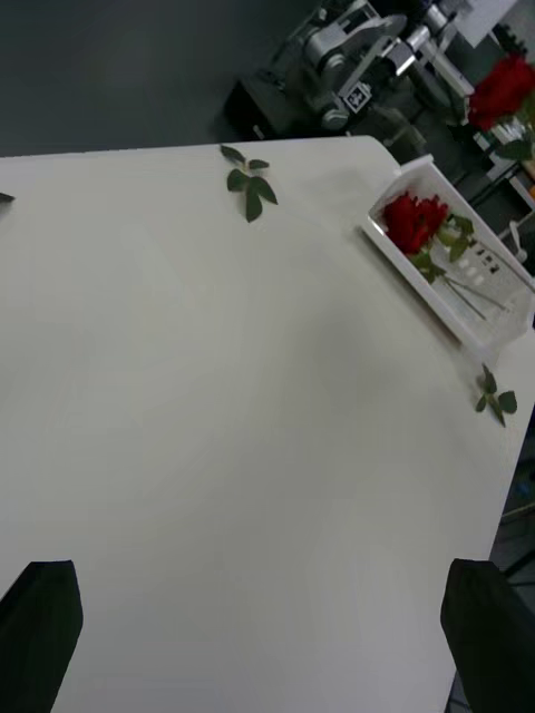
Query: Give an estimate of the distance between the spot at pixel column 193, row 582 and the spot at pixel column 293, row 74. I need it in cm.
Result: Approximately 261.3cm.
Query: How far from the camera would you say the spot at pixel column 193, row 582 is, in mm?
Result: Approximately 359mm.
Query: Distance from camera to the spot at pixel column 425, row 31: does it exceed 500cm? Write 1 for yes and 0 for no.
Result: 0
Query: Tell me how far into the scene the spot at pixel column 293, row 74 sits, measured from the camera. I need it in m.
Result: Approximately 2.325m.
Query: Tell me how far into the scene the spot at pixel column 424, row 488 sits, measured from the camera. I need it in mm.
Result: Approximately 578mm.
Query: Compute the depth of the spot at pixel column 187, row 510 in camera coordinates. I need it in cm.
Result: Approximately 38.6cm.
